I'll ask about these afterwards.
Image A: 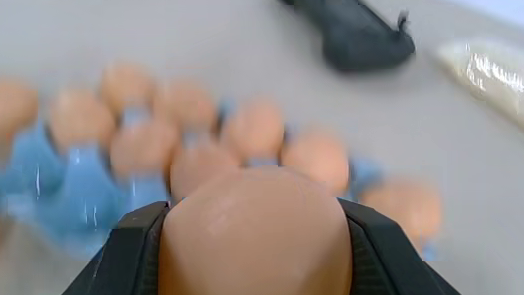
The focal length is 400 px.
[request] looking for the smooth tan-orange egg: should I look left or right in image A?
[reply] Left.
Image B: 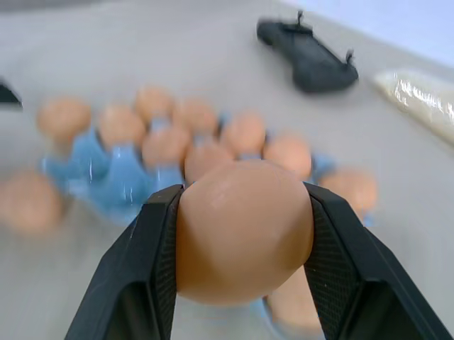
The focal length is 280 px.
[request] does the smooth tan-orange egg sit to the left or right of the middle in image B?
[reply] Left.
